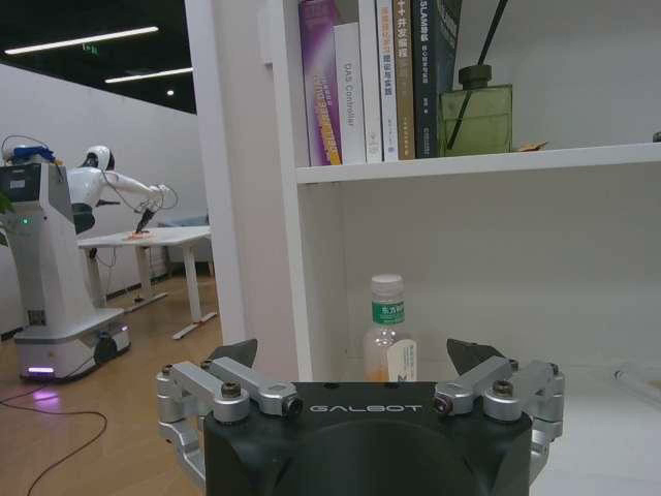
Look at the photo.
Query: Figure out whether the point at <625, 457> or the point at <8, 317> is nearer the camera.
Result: The point at <625, 457>
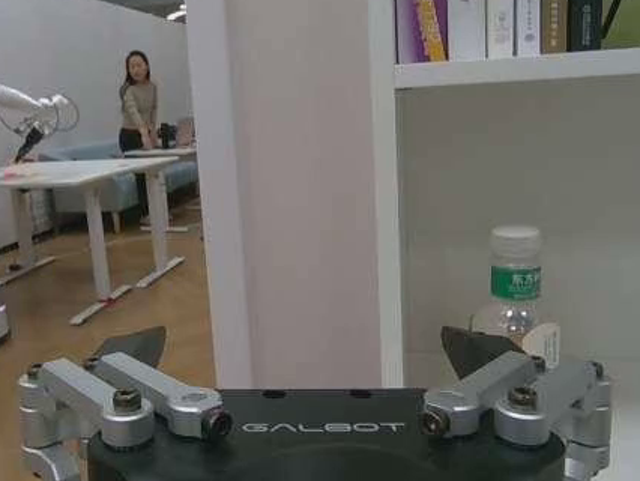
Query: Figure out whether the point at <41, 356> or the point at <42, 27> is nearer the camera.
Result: The point at <41, 356>
